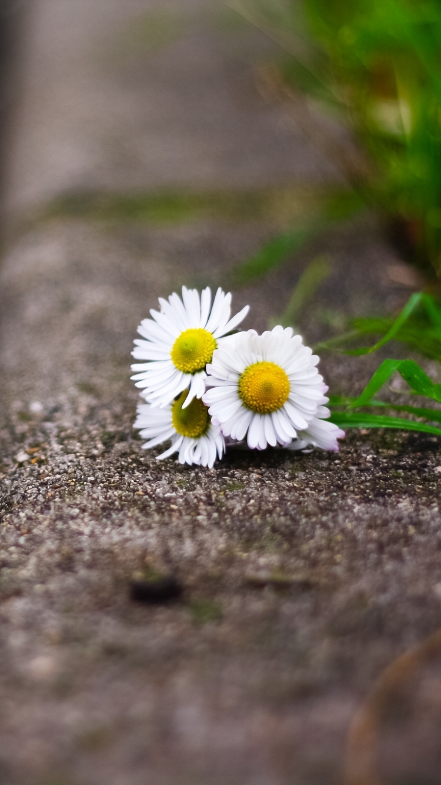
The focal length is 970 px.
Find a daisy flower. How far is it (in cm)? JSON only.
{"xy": [265, 388], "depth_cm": 16.6}
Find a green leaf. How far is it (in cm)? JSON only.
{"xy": [271, 255], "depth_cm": 25.1}
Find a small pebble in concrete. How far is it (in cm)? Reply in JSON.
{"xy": [155, 590], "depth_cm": 14.8}
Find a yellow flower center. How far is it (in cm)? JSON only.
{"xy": [264, 387], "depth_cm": 16.6}
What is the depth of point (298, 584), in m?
0.148
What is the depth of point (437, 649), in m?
0.137
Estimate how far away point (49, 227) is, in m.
0.281
